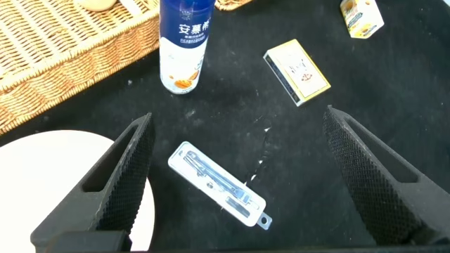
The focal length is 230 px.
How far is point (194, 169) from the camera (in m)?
0.267
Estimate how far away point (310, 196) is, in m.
0.298
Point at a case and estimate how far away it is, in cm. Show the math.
Position in the image: (219, 184)
Edge pixels: (174, 151), (261, 217)
Span in pixels = sqrt((261 - 174)^2 + (217 - 151)^2) = 109 px
True span: about 12.6 cm
Distance from the camera = focal length * true span / span in pixels = 230 * 12.6 / 109 = 26.6 cm
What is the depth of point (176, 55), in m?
0.228
